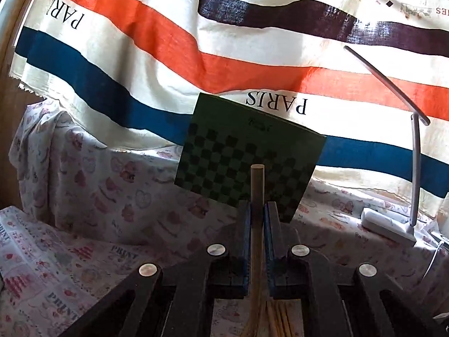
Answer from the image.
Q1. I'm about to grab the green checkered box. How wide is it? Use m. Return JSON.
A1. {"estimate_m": 0.172}

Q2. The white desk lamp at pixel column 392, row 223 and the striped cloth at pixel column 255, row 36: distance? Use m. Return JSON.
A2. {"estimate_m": 0.426}

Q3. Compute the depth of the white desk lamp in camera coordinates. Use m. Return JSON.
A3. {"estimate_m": 0.362}

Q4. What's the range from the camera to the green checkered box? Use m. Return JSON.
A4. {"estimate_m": 0.281}

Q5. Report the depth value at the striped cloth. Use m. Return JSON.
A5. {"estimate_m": 0.309}

